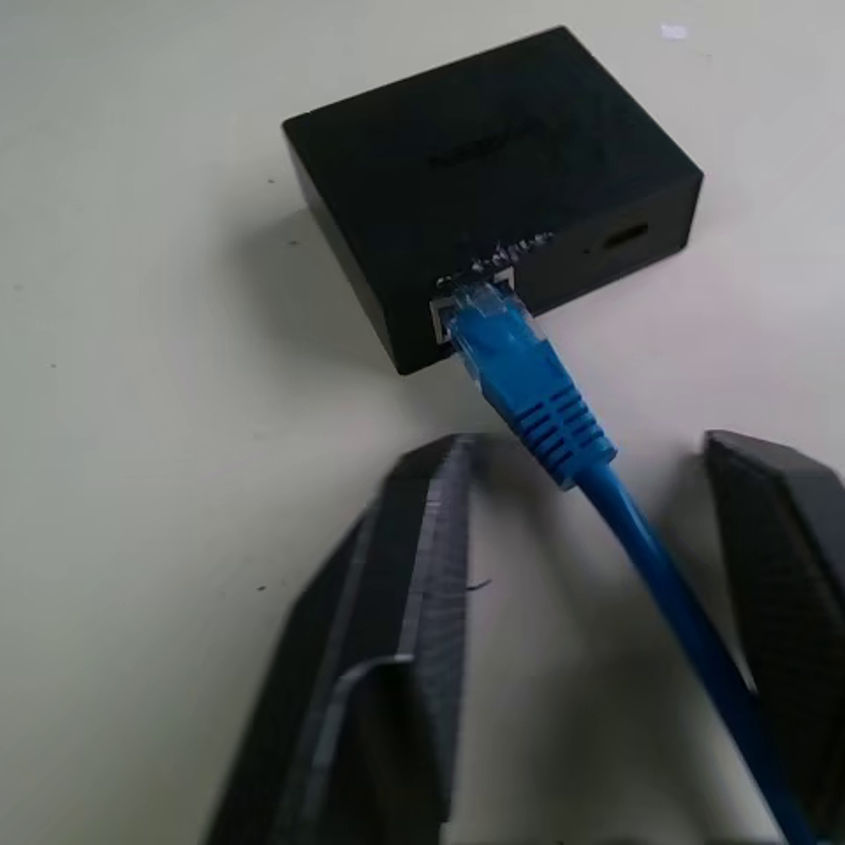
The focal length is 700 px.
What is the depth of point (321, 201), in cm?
11.2
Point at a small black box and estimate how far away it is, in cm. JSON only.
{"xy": [497, 159], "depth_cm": 11.3}
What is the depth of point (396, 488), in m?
0.081
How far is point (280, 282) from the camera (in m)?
0.126
